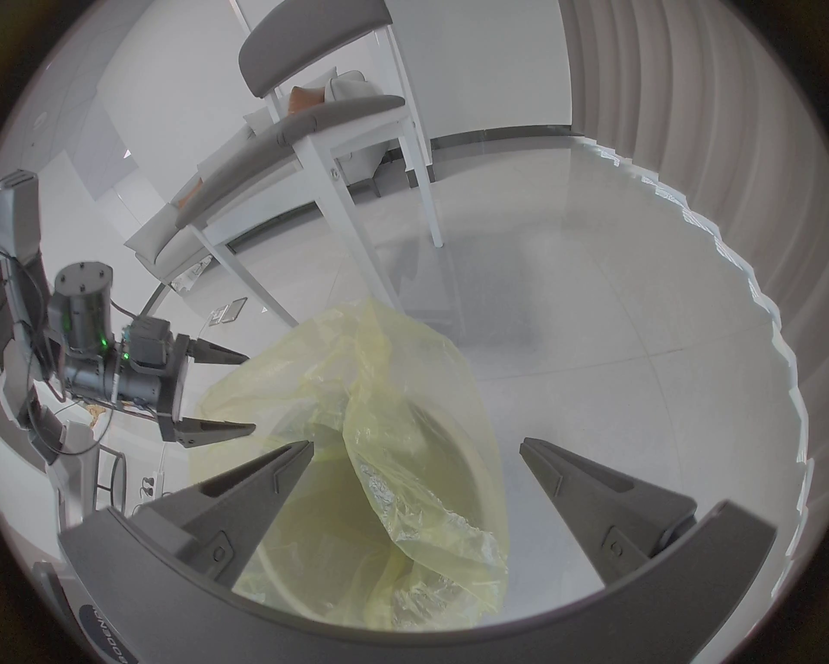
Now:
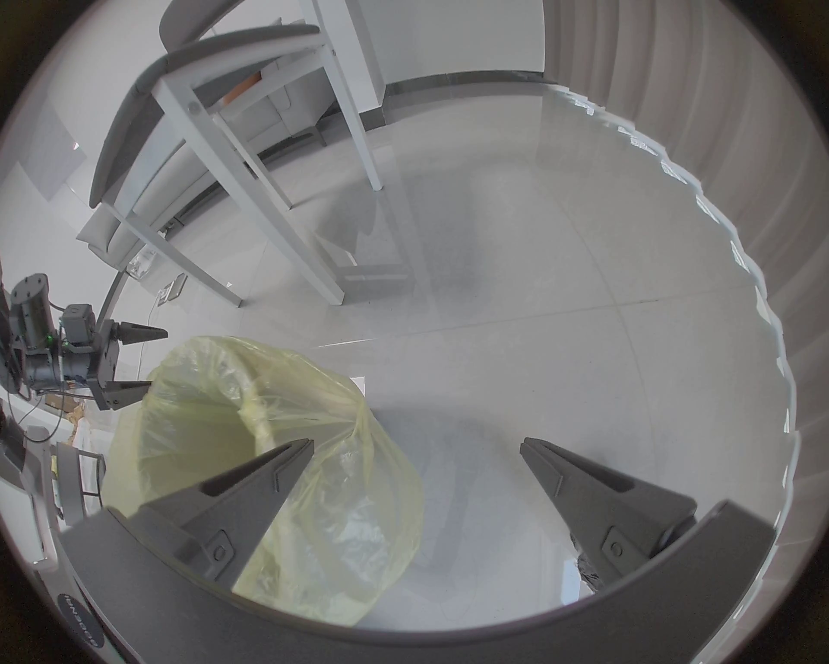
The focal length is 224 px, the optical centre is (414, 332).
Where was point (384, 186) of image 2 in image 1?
[444, 242]
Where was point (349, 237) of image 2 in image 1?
[417, 288]
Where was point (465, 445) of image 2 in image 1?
[529, 475]
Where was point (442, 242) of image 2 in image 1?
[503, 300]
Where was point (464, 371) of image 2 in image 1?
[528, 413]
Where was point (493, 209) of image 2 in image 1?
[544, 271]
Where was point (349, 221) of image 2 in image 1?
[415, 274]
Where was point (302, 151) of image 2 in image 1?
[356, 198]
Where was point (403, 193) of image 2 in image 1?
[463, 252]
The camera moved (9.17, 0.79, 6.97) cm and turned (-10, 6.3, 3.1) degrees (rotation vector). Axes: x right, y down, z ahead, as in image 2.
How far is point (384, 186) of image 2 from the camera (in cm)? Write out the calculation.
Same point in image 1: (444, 242)
Lens distortion: too large to triangulate
Depth ≈ 57.2 cm
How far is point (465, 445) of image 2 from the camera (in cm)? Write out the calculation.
Same point in image 1: (529, 475)
Lens distortion: too large to triangulate
Depth ≈ 28.9 cm
